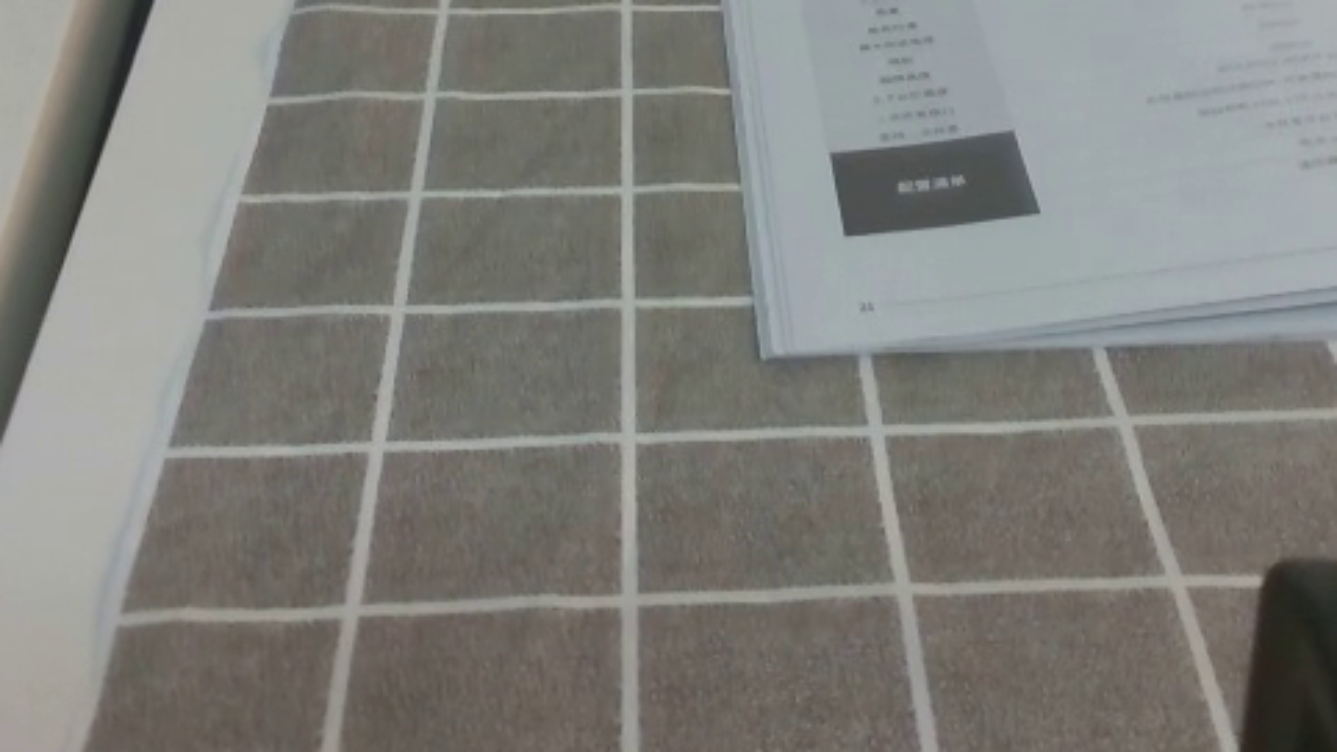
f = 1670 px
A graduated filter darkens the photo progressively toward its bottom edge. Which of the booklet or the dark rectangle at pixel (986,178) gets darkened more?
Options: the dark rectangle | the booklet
the dark rectangle
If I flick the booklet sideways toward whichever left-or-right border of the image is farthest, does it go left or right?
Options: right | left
left
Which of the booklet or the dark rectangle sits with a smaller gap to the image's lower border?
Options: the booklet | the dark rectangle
the dark rectangle
